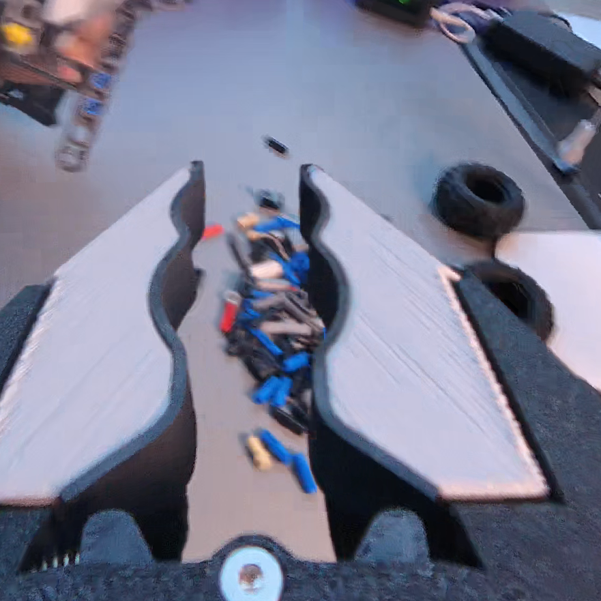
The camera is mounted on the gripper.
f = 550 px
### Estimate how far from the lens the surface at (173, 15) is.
41.9 cm.

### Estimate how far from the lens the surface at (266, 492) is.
23.3 cm.

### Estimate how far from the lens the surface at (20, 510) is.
6.3 cm.

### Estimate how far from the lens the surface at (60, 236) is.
27.1 cm.

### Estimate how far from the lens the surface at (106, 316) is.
8.6 cm.

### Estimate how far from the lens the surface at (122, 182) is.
30.3 cm.

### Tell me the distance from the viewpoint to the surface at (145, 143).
32.6 cm.

